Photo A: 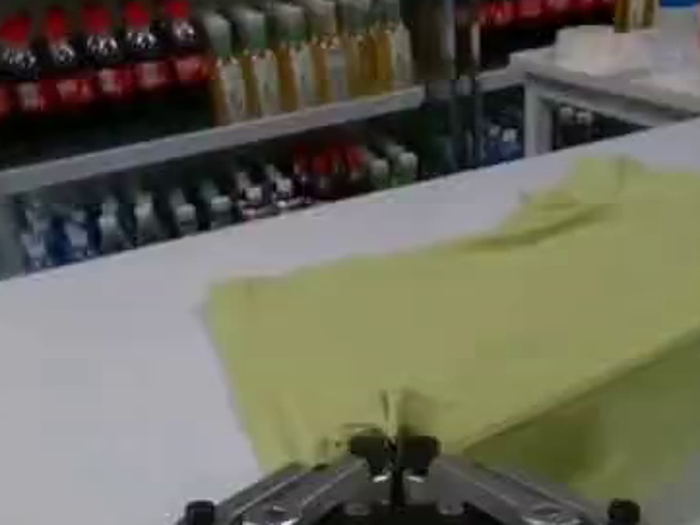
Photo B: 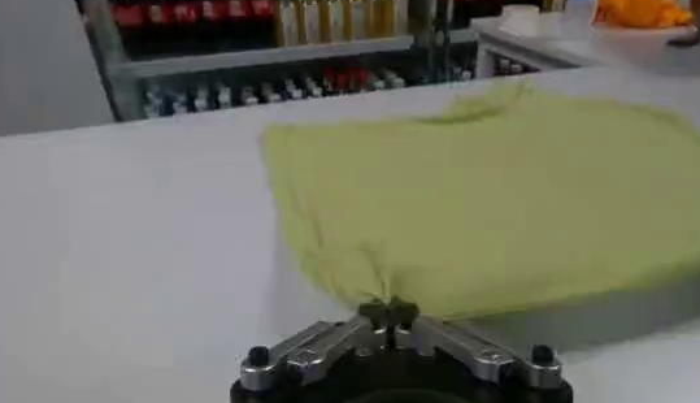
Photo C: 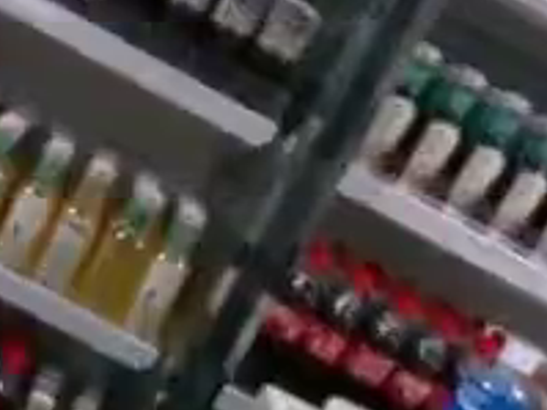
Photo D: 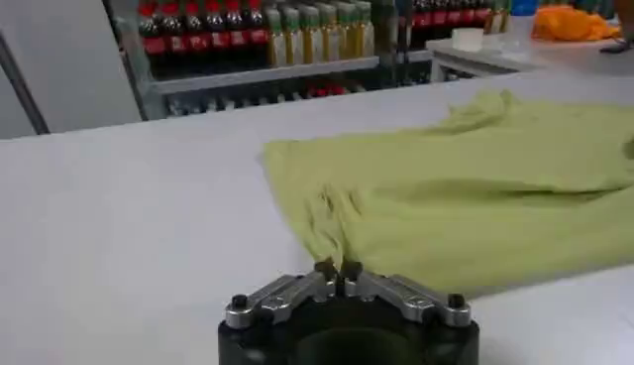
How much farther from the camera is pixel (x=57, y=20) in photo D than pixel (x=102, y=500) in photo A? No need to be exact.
113 cm

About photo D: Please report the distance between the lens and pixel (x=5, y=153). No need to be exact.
47 cm

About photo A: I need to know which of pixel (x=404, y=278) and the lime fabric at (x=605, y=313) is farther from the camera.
Pixel (x=404, y=278)

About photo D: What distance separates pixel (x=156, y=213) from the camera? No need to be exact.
32 cm

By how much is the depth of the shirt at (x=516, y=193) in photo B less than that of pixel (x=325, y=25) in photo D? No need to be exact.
84 cm

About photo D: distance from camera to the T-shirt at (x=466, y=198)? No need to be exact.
30 cm

